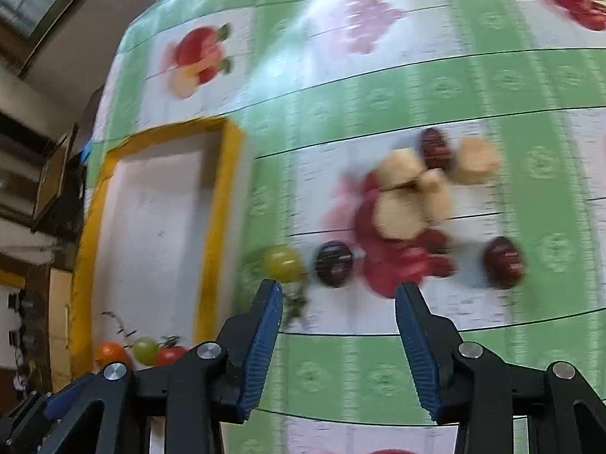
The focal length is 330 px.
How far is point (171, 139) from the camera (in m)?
0.259
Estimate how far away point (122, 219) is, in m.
0.291
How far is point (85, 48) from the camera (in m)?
1.120
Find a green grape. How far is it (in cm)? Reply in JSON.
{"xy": [281, 261], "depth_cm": 20.3}
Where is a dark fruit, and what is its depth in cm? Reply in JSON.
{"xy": [334, 261], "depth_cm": 18.9}
